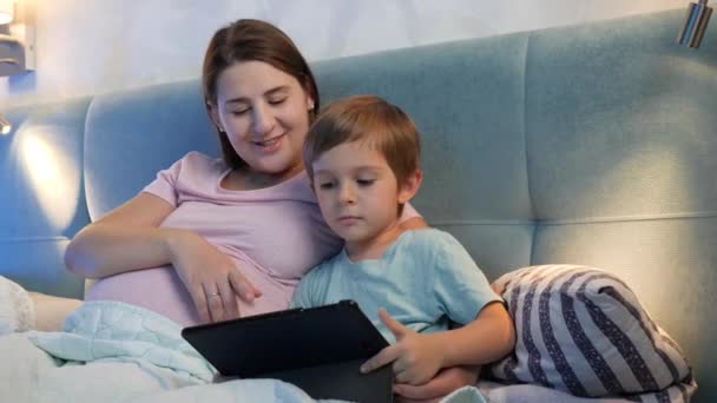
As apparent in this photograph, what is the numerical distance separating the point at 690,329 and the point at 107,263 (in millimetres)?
890

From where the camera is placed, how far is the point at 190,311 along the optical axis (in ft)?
3.85

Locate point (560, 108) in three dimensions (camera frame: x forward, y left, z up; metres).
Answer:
(1.18, -0.32, 0.15)

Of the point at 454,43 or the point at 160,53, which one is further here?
the point at 160,53

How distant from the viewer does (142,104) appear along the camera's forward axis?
1706 millimetres

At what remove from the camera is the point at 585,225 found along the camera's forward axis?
116 centimetres

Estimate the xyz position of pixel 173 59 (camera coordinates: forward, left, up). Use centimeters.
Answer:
(194, 47, 36)

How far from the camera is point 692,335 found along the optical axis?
3.37ft

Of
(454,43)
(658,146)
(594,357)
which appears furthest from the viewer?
(454,43)

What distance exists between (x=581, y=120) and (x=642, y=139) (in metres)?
0.10

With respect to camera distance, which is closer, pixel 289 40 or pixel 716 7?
pixel 716 7

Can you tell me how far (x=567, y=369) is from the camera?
3.12 ft

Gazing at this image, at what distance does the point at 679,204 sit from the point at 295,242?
587 millimetres

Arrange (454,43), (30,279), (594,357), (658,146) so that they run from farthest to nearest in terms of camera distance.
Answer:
(30,279), (454,43), (658,146), (594,357)

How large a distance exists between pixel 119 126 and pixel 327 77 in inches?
22.2

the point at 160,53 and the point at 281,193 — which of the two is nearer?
the point at 281,193

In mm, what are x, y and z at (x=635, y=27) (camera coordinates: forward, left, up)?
(1141, -417, 262)

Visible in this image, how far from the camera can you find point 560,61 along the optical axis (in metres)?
1.20

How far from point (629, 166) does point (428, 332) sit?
0.39 m

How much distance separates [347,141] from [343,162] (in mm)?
30

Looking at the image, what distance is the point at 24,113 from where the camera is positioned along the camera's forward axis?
1967 mm

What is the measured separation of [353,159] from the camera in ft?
3.48

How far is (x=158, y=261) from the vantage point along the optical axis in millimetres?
1213
